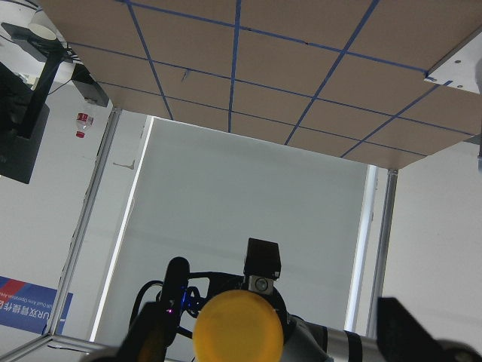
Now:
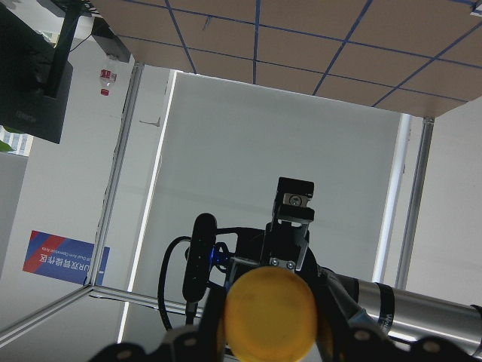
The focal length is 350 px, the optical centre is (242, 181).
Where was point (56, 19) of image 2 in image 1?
[36, 63]
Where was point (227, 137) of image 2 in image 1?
[201, 182]
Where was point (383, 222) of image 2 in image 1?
[354, 270]
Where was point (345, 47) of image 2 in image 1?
[314, 103]
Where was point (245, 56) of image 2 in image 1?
[221, 106]
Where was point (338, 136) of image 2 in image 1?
[309, 183]
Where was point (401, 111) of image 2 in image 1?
[367, 163]
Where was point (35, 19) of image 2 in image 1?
[16, 62]
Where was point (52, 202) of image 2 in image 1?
[14, 244]
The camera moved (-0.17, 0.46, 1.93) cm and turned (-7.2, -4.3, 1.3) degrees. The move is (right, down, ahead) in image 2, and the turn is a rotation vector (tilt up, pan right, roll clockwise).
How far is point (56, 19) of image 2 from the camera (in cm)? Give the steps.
In image 1: (36, 63)
Lens distortion: small
Without the rotation = (36, 63) rotated by (7.2, 4.3, -1.3) degrees = (58, 22)
Disparity in y = 22 − 19 = 3 px, too small to triangulate
Depth ≈ 128.6 cm
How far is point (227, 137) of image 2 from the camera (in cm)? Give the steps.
In image 1: (201, 182)
Lens distortion: small
Without the rotation = (201, 182) rotated by (7.2, 4.3, -1.3) degrees = (227, 139)
Disparity in y = 139 − 137 = 2 px, too small to triangulate
Depth ≈ 240.0 cm
